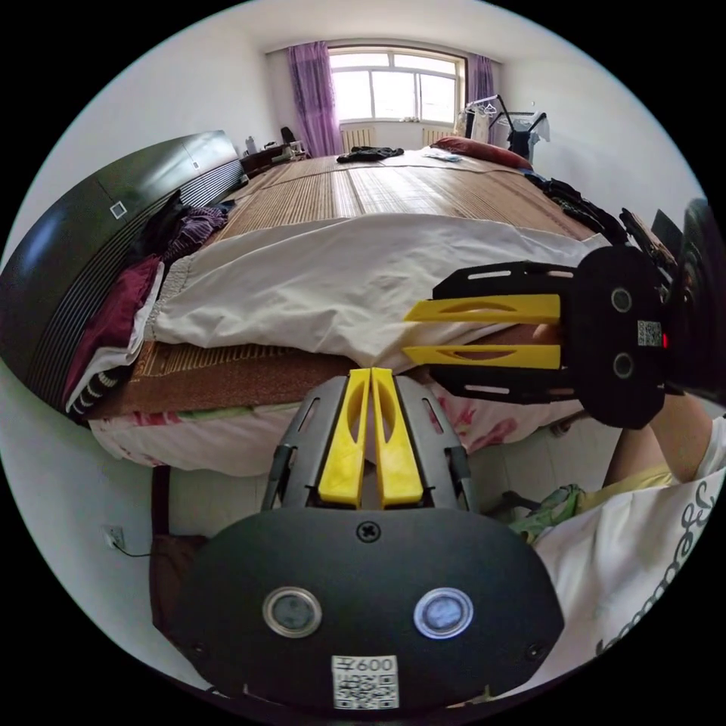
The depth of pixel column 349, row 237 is 19.2 in.
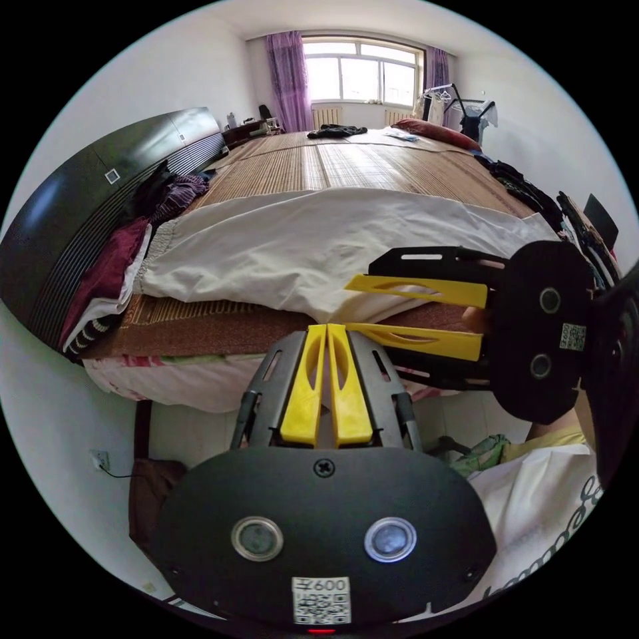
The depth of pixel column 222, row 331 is 14.3 in.
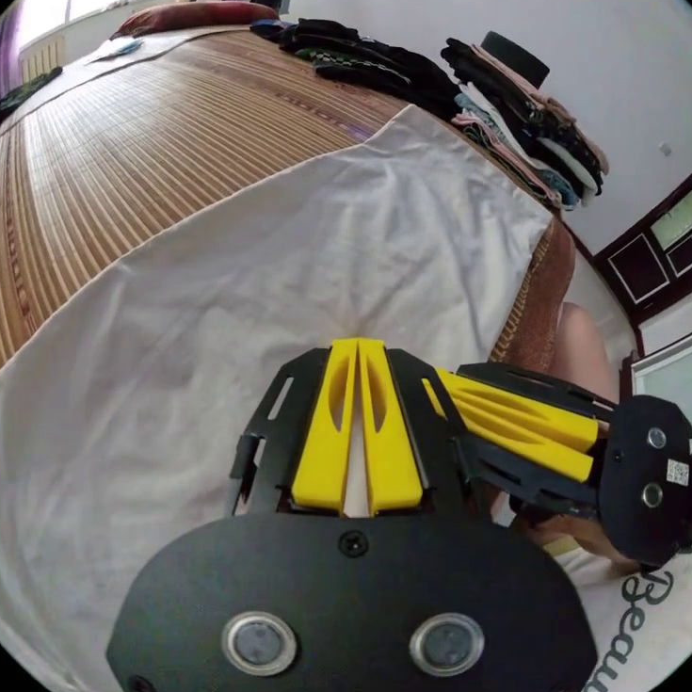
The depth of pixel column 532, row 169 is 21.1 in.
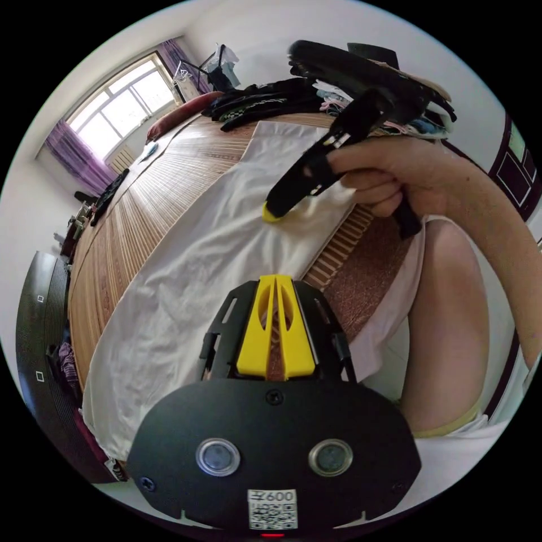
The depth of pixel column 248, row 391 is 1.9 in.
